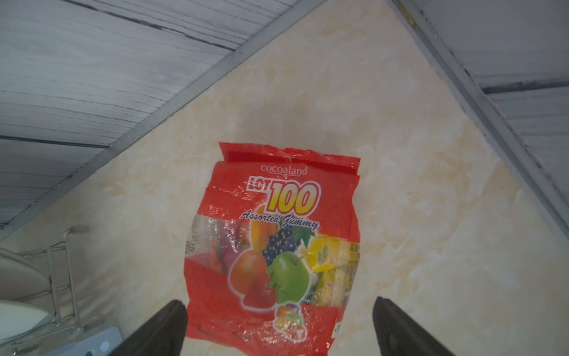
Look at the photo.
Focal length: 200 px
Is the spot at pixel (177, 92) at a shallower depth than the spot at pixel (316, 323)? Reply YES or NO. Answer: NO.
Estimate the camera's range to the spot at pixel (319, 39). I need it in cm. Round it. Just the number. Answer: 23
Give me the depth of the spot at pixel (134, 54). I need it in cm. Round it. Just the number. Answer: 19
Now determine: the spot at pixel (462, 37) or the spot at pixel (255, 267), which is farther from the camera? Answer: spot at pixel (462, 37)
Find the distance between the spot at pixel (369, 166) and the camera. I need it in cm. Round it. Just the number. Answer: 21
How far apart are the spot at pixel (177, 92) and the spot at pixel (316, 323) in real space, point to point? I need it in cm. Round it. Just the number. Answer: 28
